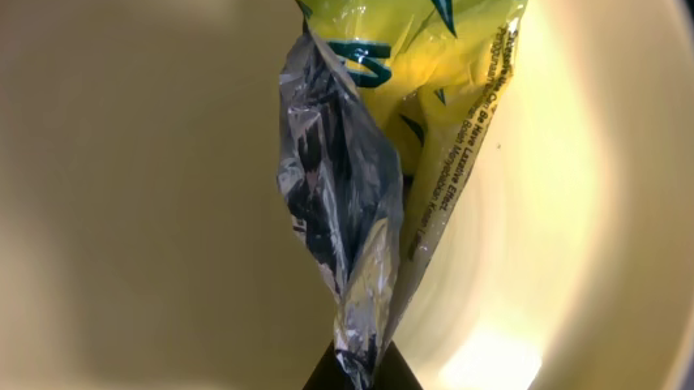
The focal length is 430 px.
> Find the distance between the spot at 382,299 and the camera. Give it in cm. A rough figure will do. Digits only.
8
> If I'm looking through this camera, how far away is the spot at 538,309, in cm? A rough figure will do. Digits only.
11
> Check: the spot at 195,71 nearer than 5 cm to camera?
No.
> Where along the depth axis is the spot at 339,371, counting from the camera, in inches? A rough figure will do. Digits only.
3
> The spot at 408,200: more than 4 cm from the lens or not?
Yes.
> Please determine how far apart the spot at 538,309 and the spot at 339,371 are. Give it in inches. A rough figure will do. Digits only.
2
